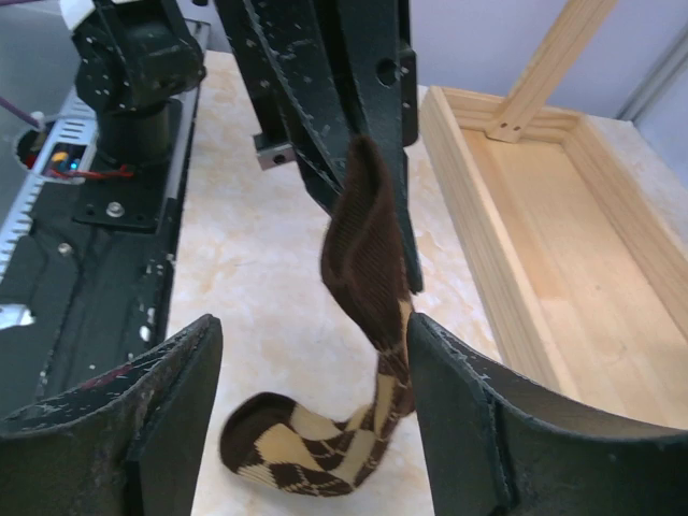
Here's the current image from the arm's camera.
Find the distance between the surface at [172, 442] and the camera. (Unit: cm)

The camera is 9.6 cm from the surface at [172, 442].

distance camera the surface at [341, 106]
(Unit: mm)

It's roughly 167 mm from the lens.

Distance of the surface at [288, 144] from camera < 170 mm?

no

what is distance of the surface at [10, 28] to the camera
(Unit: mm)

The depth is 535 mm.

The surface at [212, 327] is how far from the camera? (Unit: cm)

13.0 cm or so.

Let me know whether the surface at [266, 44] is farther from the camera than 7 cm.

yes

